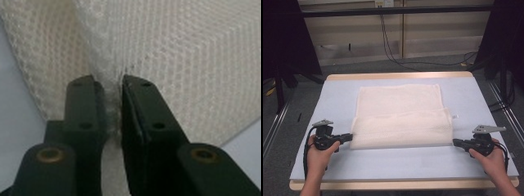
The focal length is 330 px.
Between the surface at (x=139, y=92) and the cloth seen at (x=227, y=0), which is nearer the lens?
Answer:
the surface at (x=139, y=92)
Need depth of the surface at (x=184, y=70) from the camera. Answer in millimeters. A rough figure will do.
Answer:
roughly 183 mm
Quick check: how far is the cloth seen at (x=227, y=0) from the surface at (x=206, y=33)? Answer in millimeters. A rough figure will do.
Answer:
roughly 43 mm
Which one is closer to the lens, the surface at (x=206, y=33) or the surface at (x=0, y=76), in this image?
Answer:
the surface at (x=0, y=76)
